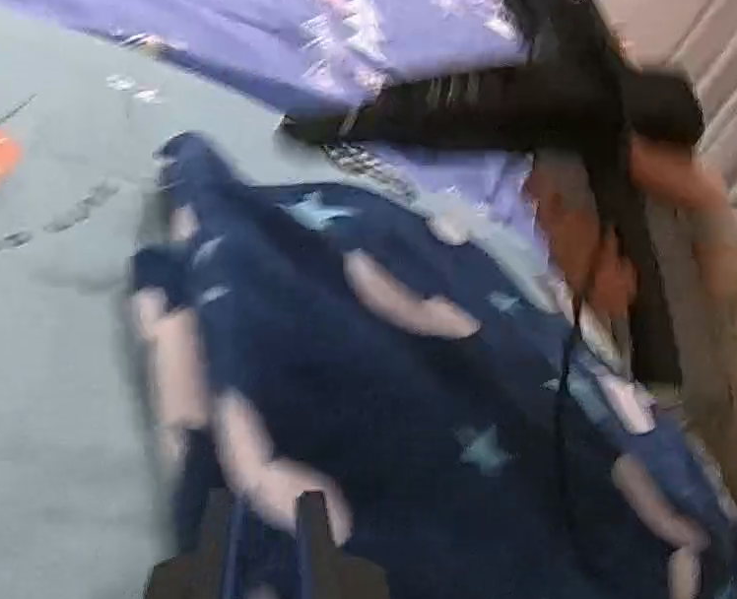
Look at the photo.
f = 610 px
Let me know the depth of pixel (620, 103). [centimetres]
21.3 centimetres.
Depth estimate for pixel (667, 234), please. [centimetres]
21.9 centimetres.
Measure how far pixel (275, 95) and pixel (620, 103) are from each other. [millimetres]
648 millimetres.
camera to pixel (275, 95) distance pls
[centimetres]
78.8 centimetres.
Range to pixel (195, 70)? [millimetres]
700 millimetres.
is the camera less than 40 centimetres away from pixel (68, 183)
Yes.
